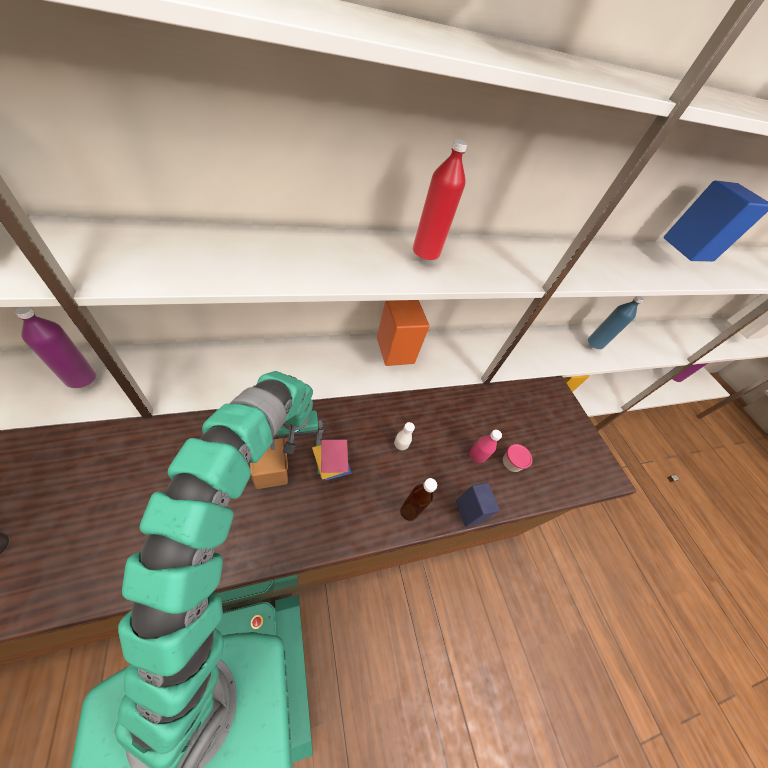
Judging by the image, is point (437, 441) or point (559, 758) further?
point (559, 758)

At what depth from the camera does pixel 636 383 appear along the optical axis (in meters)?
2.465

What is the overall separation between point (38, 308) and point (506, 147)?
1549 millimetres

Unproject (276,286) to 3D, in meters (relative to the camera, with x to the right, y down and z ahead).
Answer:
(-0.282, -0.256, 0.901)

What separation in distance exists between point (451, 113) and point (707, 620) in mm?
2835

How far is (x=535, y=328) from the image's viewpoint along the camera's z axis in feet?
5.946

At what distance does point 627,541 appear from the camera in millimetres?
2140

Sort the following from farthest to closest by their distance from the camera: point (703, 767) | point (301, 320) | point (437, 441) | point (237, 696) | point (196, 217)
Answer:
point (703, 767) → point (301, 320) → point (437, 441) → point (196, 217) → point (237, 696)

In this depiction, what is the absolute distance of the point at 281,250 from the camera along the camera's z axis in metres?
0.995

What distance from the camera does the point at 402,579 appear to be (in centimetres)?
178.6

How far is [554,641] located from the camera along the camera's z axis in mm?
1747

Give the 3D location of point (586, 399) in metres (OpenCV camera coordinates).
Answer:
(1.341, 0.103, 2.278)

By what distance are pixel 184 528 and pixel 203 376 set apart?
3.167 ft

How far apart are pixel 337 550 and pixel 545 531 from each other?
159.2cm

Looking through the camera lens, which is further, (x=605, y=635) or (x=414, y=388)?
(x=605, y=635)

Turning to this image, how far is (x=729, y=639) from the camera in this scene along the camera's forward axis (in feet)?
6.259

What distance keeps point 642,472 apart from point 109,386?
10.343 ft

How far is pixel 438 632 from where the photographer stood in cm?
167.9

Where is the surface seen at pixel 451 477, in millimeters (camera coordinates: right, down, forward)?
(240, 333, 1224)

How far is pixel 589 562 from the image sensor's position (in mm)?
2019

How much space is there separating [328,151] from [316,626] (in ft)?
6.213

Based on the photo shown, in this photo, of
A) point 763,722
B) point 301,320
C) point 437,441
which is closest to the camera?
point 437,441

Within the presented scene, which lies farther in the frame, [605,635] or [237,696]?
[605,635]
